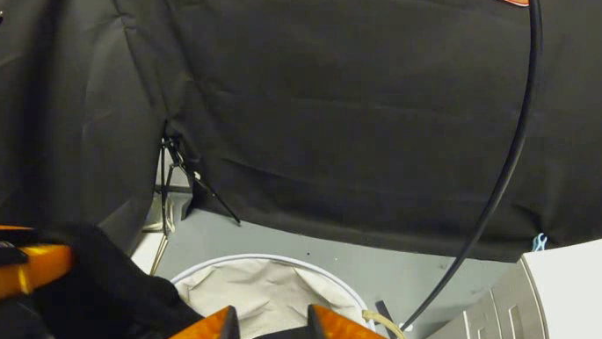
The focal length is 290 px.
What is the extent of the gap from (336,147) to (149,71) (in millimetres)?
693

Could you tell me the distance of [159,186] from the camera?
1027 millimetres

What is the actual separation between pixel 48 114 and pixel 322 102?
914mm

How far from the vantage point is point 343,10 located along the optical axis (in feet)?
2.014

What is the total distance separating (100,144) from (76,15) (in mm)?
560

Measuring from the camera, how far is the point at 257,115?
0.843 meters

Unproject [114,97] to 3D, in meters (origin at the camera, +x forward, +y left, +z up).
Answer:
(0.787, 0.631, 0.291)

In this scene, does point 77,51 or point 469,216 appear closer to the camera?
point 77,51

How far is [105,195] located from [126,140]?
0.267 meters

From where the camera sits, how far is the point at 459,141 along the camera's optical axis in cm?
74.1

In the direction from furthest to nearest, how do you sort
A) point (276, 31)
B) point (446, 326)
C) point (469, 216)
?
point (469, 216)
point (276, 31)
point (446, 326)

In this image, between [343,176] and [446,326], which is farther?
[343,176]

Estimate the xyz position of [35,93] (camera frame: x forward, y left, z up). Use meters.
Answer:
(0.589, 0.869, 0.309)

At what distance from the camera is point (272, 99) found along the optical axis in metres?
0.806

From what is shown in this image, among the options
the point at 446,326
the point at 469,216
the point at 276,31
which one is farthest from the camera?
the point at 469,216

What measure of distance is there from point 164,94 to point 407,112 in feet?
2.579

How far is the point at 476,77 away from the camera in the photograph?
621 millimetres

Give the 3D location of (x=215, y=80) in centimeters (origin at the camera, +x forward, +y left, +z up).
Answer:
(80.3, 25.7, 31.7)

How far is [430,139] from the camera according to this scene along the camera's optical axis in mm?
762

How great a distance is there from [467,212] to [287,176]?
0.660 metres

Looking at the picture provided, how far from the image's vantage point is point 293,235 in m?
1.099

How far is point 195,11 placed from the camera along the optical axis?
2.265ft
